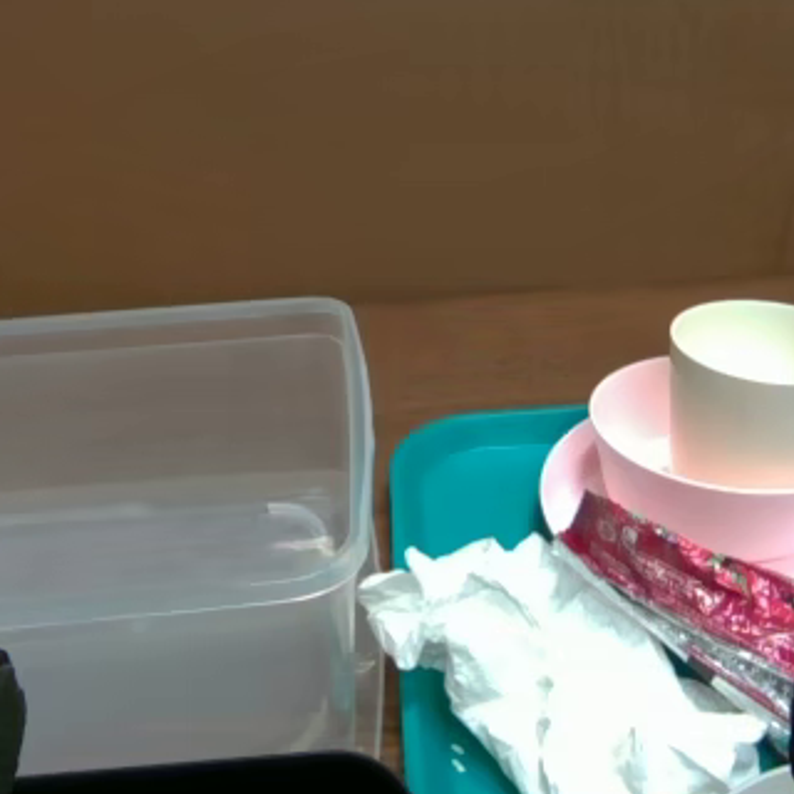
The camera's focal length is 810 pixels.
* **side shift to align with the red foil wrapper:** 120 millimeters to the right
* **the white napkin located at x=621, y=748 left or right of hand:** right
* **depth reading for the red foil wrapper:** 260 millimeters
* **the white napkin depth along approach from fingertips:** 105 millimeters
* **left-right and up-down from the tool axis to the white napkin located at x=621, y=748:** 65 millimeters to the right; 131 millimeters down
